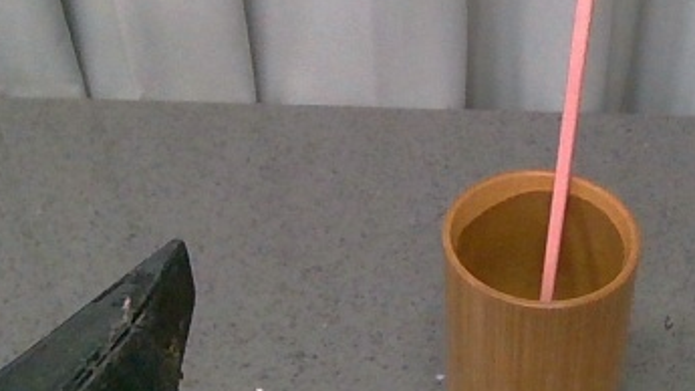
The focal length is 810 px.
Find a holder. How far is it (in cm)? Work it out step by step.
Position in the image: (536, 377)
Edge pixels: (448, 336), (627, 336)
Apparent span = 627 - 448 = 179 px
Actual span ≈ 7.3 cm
Distance from the camera = focal length × actual span / apparent span = 810 × 7.3 / 179 = 33.0 cm
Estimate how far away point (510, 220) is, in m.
0.37
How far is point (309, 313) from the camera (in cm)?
46.3
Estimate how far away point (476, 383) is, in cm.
33.5
